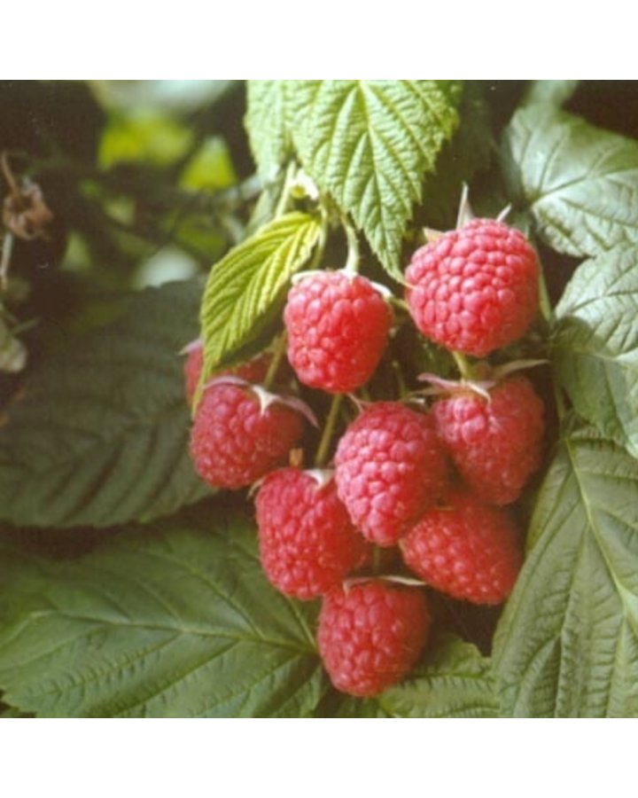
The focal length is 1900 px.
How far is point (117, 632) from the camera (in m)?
0.36
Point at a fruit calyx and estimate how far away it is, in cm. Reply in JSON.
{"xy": [266, 396], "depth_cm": 33.2}
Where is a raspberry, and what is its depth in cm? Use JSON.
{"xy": [390, 469], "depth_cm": 31.4}
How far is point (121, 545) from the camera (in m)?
0.37
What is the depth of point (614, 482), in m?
0.33
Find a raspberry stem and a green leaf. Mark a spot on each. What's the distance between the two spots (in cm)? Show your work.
Raspberry stem: at (328, 431), depth ≈ 33.2 cm
Green leaf: at (374, 148), depth ≈ 33.1 cm
Gap in the image plane ≈ 5.0 cm
Depth gap = 33.2 - 33.1 = 0.1 cm
Distance = sqrt(gap in the image plane^2 + depth gap^2) = sqrt(5.0^2 + 0.1^2) = 5.0 cm
